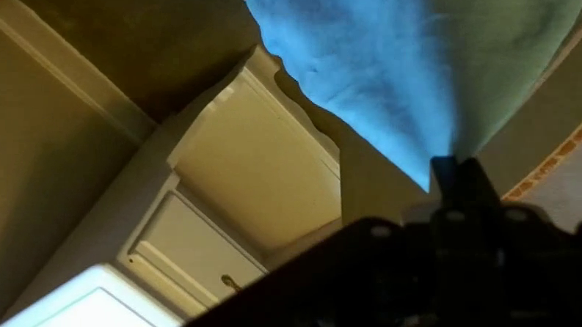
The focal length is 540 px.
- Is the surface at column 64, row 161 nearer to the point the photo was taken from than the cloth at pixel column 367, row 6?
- no
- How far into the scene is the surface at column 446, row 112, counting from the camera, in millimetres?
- It's 155mm away.
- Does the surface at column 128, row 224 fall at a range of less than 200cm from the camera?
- yes
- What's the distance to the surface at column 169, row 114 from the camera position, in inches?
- Estimated at 51.8in.
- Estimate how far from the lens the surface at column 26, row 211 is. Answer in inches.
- Somewhere near 40.5in.
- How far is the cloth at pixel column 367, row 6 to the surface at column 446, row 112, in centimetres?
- 4.3cm
